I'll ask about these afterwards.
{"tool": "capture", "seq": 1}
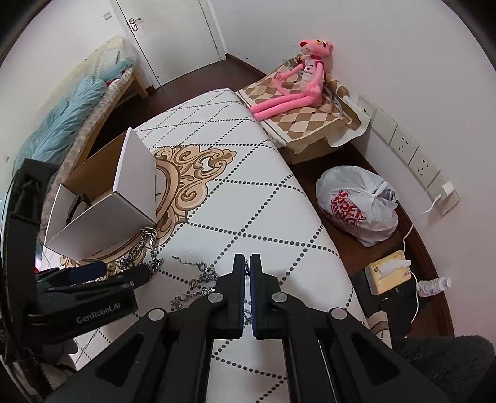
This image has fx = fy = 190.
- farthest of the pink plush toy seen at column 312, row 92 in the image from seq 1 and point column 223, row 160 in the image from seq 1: pink plush toy seen at column 312, row 92 in the image from seq 1
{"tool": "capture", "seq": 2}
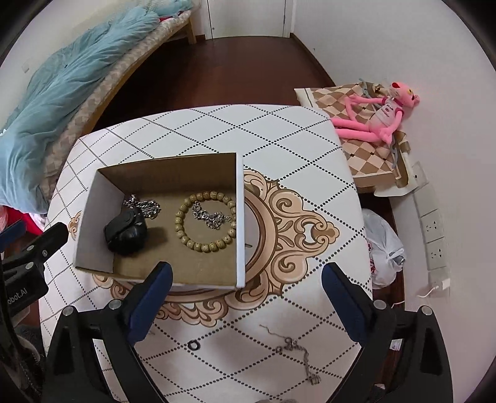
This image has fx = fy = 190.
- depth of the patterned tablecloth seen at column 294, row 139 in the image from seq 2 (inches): 11
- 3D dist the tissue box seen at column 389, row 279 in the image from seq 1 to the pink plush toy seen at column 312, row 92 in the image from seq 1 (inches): 23
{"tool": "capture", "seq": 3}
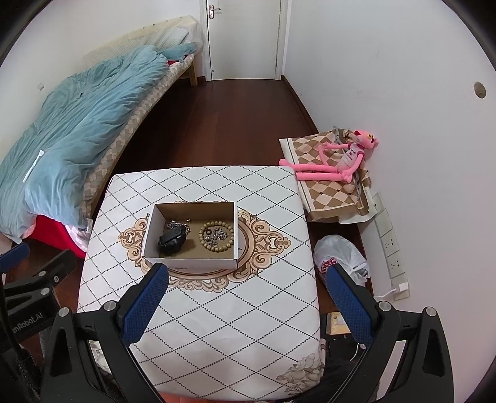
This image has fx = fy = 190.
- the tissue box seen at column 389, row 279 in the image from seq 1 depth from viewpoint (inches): 16
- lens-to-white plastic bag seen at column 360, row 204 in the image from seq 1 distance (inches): 17
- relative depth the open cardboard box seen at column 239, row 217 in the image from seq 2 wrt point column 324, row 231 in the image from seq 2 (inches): -3
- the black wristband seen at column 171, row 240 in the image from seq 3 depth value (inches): 14
